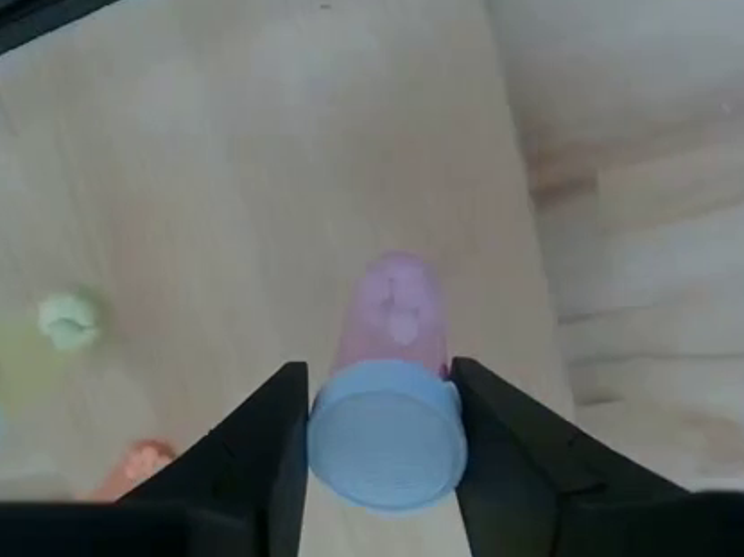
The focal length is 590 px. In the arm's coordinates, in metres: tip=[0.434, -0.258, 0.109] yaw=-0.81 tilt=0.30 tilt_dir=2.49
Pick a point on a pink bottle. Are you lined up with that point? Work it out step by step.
Pink bottle: at (397, 321)
Going straight down, the gripper lands at: (373, 384)
Gap right in the picture ≈ 0.002 m
Gap up in the picture ≈ 0.006 m
Picture right, in the arm's axes = (cos(yaw), sin(yaw)) = (cos(-0.81), sin(-0.81)) = (0.689, -0.724)
Picture up, in the arm's axes = (-sin(yaw), cos(yaw)) = (0.724, 0.689)
Move = gap right × picture right + gap up × picture up = 0.002 × (0.689, -0.724) + 0.006 × (0.724, 0.689) = (0.006, 0.003) m
Target = tip + move = (0.434, -0.258) + (0.006, 0.003) = (0.440, -0.255) m
Length of the move = √(0.006² + 0.003²) = 0.007 m
Lined up (within 0.02 m)? 0.007 < 0.02, so yes
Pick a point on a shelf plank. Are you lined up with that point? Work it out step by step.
Shelf plank: at (271, 176)
Going straight down, the gripper lands at: (373, 384)
Gap right in the picture ≈ -0.042 m
Gap up in the picture ≈ 0.024 m
Picture right, in the arm's axes = (cos(yaw), sin(yaw)) = (cos(-0.81), sin(-0.81)) = (0.689, -0.724)
Picture up, in the arm's axes = (-sin(yaw), cos(yaw)) = (0.724, 0.689)
Move = gap right × picture right + gap up × picture up = -0.042 × (0.689, -0.724) + 0.024 × (0.724, 0.689) = (-0.012, 0.047) m
Target = tip + move = (0.434, -0.258) + (-0.012, 0.047) = (0.422, -0.211) m
Length of the move = √((-0.012)² + 0.047²) = 0.049 m
Lined up (within 0.02 m)? 0.049 ≥ 0.02, so no
